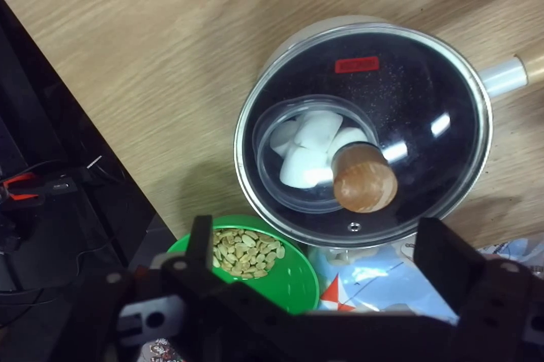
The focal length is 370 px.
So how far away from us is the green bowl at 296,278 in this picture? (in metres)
Roughly 0.371 metres.

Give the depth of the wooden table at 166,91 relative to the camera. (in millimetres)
Roughly 337 millimetres.

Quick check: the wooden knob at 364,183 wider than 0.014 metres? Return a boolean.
True

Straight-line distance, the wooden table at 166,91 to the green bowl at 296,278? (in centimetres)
Roughly 21.8 centimetres.

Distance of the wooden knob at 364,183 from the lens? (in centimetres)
Roughly 20.3 centimetres.

